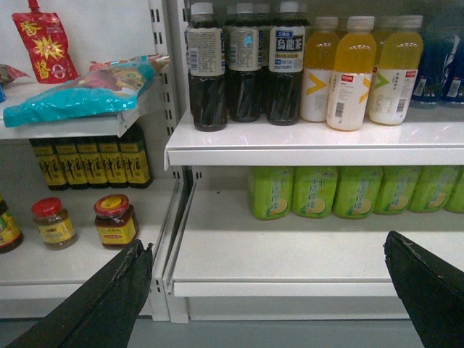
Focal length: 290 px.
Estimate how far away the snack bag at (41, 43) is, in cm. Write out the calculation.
Actual size ≈ 9.2 cm
Edges: (27, 49), (65, 33)
Size in pixels = √((65 − 27)² + (49 − 33)²) = 41 px
Distance = focal length × actual size / size in pixels = 290 × 9.2 / 41 = 65.1 cm
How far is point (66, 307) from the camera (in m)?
0.069
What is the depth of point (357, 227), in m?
0.704
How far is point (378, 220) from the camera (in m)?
0.723
